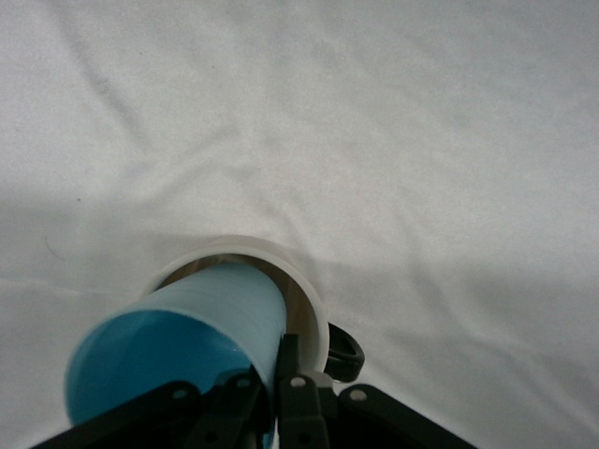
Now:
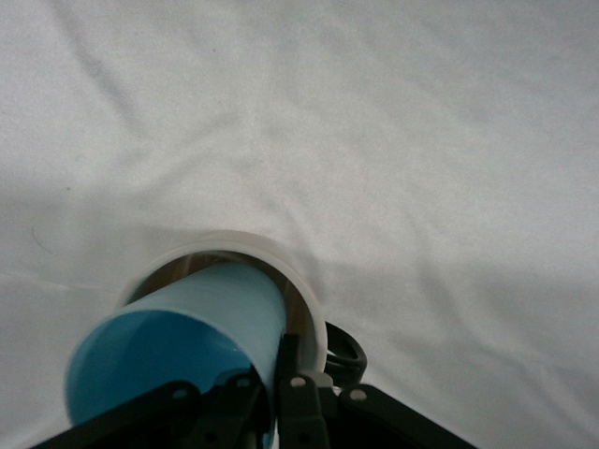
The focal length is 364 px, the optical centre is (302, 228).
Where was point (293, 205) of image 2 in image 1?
[290, 210]
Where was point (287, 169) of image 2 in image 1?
[284, 176]
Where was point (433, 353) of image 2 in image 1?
[426, 345]
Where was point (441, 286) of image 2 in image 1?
[431, 283]
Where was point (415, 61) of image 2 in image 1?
[401, 72]
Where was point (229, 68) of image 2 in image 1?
[228, 83]
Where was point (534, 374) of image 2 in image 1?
[522, 363]
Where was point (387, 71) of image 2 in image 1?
[375, 82]
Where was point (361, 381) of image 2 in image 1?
[359, 376]
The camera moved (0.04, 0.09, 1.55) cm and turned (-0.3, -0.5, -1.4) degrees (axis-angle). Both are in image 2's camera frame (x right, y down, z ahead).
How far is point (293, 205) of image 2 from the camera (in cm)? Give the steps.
In image 1: (290, 210)
Lens distortion: small
Without the rotation = (290, 210) rotated by (0.3, 0.5, 1.4) degrees = (294, 208)
Parallax in y = 208 - 205 = 3 px, too small to triangulate
Estimated depth ≈ 23.9 cm
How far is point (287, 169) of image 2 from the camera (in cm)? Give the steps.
In image 1: (284, 176)
Lens distortion: small
Without the rotation = (284, 176) rotated by (0.3, 0.5, 1.4) degrees = (288, 174)
Parallax in y = 174 - 169 = 5 px, too small to triangulate
Estimated depth ≈ 23.7 cm
